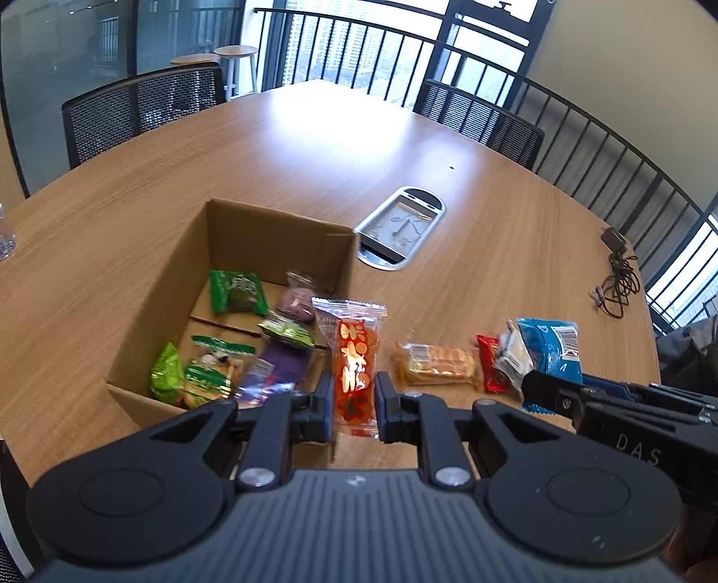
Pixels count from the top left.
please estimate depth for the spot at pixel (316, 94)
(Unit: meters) 0.861m
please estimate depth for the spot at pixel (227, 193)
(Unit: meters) 0.471m
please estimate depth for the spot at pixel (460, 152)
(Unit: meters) 0.782m
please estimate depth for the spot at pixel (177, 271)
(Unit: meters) 0.260m
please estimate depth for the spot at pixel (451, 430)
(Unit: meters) 0.079m
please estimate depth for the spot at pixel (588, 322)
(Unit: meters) 0.472m
